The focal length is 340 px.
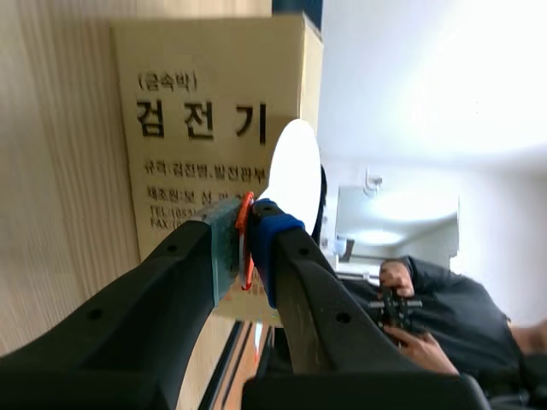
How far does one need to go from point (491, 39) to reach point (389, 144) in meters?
1.066

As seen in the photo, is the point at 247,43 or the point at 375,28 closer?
the point at 247,43

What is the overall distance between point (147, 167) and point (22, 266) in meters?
0.080

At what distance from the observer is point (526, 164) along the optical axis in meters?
2.315

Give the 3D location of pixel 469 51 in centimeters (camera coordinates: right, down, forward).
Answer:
(83.8, -66.5, 145.0)

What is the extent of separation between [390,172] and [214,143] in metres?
2.674

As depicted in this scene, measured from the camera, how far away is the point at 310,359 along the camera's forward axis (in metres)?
0.066

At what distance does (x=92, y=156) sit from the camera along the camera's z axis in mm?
172

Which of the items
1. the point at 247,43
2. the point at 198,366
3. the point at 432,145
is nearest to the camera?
the point at 247,43

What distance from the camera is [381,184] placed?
268.5 centimetres

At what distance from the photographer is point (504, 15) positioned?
1252 mm

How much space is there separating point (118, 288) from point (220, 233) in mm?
35

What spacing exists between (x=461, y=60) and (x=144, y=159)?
5.613 ft

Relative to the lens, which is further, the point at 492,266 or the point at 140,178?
the point at 492,266

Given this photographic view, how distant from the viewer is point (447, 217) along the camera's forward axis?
104.50 inches

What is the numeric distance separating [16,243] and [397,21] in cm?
156.2

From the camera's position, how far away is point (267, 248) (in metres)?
0.090

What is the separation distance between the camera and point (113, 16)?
17.5 centimetres

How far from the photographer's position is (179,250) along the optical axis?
0.081 m

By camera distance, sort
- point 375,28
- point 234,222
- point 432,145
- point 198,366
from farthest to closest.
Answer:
point 432,145 > point 375,28 > point 198,366 > point 234,222

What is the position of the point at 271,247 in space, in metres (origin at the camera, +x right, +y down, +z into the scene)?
(-0.002, 0.012, 0.090)

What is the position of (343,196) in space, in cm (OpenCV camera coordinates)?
(54.3, -5.1, 283.0)

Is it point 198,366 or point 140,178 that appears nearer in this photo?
point 140,178
